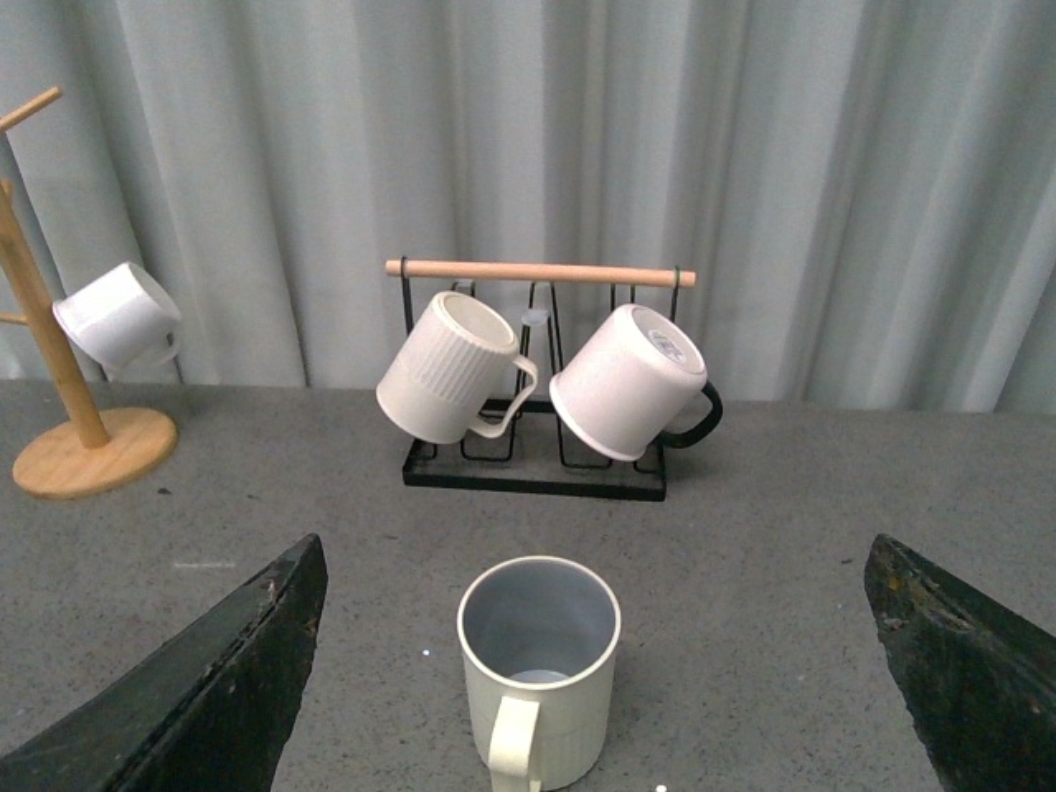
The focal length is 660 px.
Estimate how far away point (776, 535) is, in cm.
51.6
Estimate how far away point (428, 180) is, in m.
0.61
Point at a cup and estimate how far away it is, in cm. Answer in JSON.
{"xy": [542, 660], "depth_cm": 40.5}
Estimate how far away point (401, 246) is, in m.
0.63
